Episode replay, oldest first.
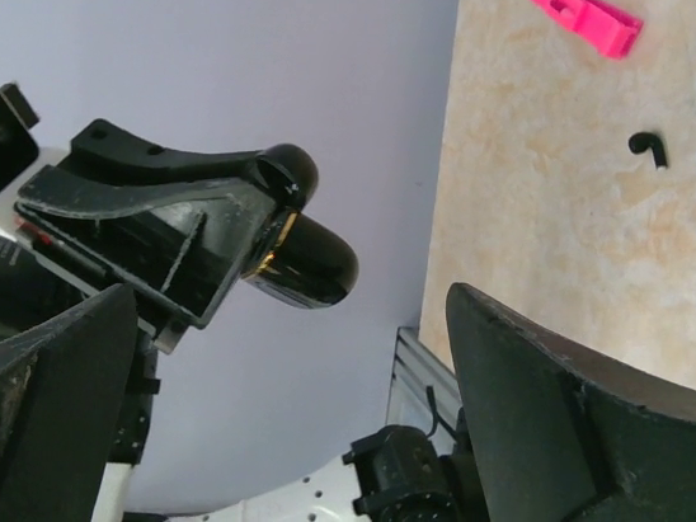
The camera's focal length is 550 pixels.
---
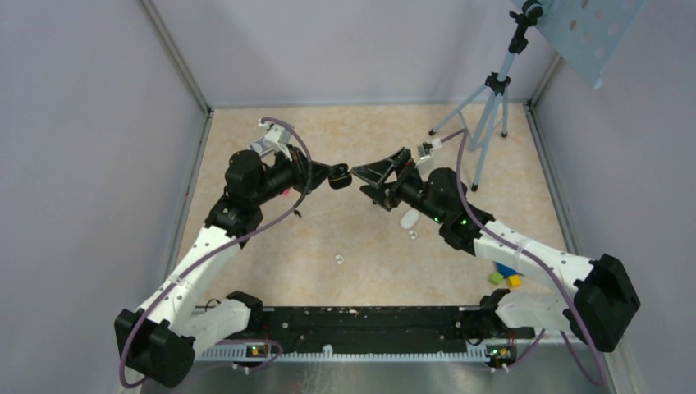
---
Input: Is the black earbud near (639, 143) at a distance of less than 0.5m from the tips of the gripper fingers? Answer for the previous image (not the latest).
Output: Yes
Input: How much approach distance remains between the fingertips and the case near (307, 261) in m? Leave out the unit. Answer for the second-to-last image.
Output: 0.017
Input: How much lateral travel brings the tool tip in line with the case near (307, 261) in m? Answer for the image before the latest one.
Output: 0.004 to the right
